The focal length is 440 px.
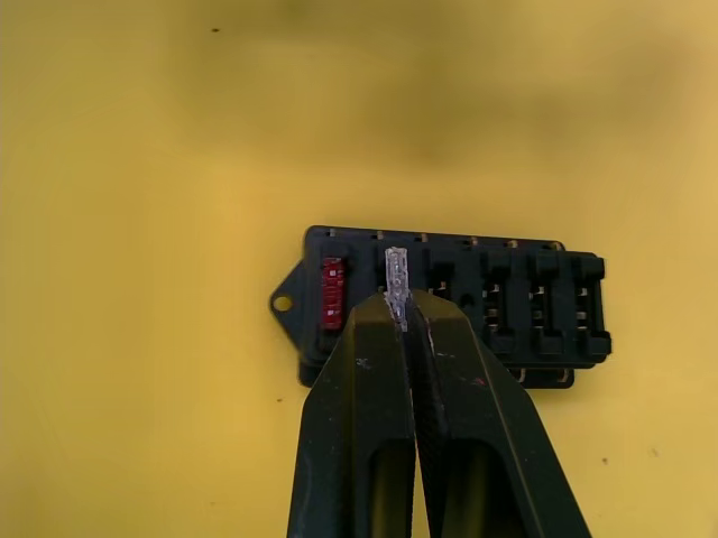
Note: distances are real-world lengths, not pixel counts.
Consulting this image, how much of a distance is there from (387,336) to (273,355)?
0.219ft

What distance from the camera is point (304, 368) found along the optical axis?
122mm

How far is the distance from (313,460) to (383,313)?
32 millimetres

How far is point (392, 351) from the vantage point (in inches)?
2.78

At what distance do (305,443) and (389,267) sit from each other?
60 mm

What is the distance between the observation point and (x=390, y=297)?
9.8 cm

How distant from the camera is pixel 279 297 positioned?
0.433ft

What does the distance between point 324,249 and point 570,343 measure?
7.7cm

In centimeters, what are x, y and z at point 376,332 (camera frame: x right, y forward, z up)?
(0.3, 7.5, -1.1)

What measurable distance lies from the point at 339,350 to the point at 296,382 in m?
0.064

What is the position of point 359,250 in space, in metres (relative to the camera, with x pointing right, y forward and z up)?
(0.000, 0.122, 0.004)

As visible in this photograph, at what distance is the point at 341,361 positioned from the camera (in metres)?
0.071

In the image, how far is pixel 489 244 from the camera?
135mm

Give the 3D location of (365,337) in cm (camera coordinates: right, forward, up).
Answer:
(0.1, 7.3, -1.2)

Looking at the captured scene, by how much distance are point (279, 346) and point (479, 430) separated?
0.275 ft

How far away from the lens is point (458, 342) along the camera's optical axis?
0.237 feet

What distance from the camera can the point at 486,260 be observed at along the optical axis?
126 millimetres

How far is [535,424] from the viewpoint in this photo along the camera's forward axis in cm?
6.2
